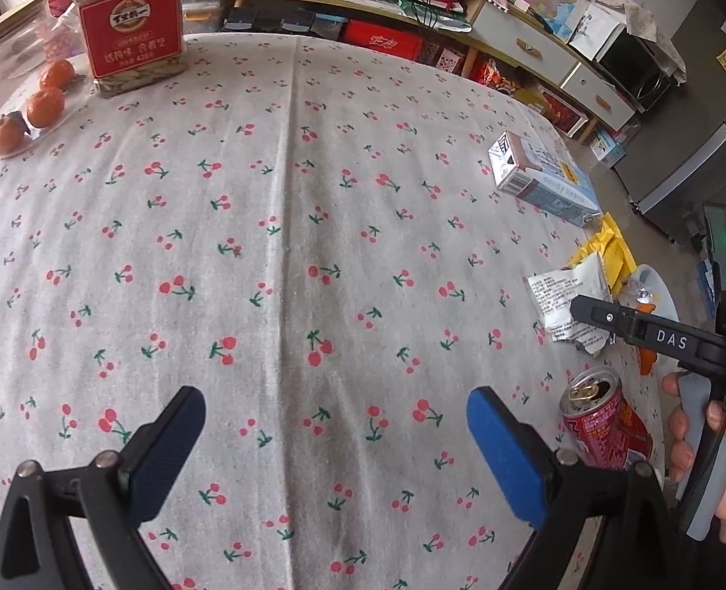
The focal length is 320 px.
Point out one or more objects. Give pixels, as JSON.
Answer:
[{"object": "red drink can", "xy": [603, 422]}, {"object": "snack package", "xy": [131, 28]}]

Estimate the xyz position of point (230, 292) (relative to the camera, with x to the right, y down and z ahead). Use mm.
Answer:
(-64, -1, 148)

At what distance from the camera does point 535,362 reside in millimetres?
193

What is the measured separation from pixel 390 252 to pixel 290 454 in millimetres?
123

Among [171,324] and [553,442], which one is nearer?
[171,324]

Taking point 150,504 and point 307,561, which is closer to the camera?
point 150,504

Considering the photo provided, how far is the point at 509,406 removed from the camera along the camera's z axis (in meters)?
0.17

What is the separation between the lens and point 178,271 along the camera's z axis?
0.470 feet

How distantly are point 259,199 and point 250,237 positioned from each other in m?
0.03

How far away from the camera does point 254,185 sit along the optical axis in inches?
6.93

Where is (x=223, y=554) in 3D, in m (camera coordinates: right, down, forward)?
(-0.059, 0.115, 0.098)

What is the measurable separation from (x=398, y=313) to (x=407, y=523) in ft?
0.37

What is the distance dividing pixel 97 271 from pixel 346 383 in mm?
145

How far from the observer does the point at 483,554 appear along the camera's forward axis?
132mm

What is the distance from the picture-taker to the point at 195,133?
18.0cm

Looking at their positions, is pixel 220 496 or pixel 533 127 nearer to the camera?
pixel 220 496

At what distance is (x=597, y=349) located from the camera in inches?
8.04

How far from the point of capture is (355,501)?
0.13 m
